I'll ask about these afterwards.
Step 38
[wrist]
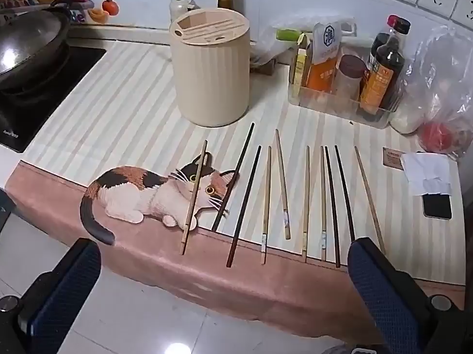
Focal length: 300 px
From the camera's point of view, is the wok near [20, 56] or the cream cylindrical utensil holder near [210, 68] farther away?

The wok.

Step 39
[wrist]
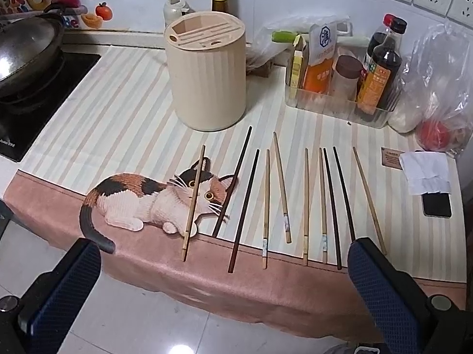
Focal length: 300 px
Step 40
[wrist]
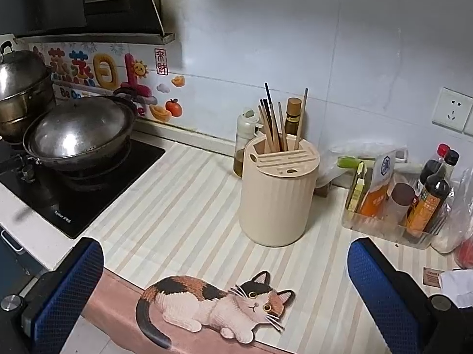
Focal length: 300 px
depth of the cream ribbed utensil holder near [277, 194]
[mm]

526 mm.

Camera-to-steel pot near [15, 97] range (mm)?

771 mm.

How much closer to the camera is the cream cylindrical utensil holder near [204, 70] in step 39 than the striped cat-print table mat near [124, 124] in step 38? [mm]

134 mm.

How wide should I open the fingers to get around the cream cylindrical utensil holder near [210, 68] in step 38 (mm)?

141 mm.

